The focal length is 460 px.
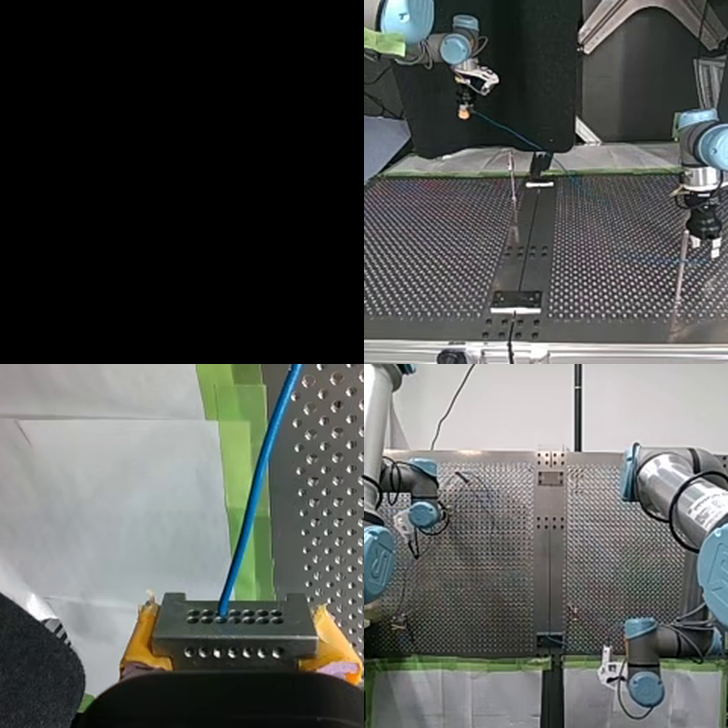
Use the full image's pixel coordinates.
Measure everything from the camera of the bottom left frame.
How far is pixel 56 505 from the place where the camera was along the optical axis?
0.501 m

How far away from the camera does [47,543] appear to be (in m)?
0.548

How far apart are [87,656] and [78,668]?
0.068 ft

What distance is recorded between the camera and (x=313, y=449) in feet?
1.169

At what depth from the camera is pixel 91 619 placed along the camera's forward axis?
2.027ft

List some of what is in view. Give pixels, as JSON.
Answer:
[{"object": "connector", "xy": [234, 630]}]

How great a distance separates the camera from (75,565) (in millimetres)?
558

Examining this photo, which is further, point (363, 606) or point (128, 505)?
point (128, 505)

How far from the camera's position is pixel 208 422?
375 mm

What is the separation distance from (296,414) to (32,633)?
1.517ft

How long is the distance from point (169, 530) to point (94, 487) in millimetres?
84

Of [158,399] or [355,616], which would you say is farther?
[355,616]

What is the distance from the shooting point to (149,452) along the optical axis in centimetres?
41.4

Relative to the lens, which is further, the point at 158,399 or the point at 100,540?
the point at 100,540

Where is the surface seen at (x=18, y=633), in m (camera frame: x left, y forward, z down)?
(0.212, 0.622, 0.115)

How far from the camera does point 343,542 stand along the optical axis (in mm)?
395

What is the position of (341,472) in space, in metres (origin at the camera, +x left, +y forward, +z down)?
(-0.128, 0.359, -0.059)
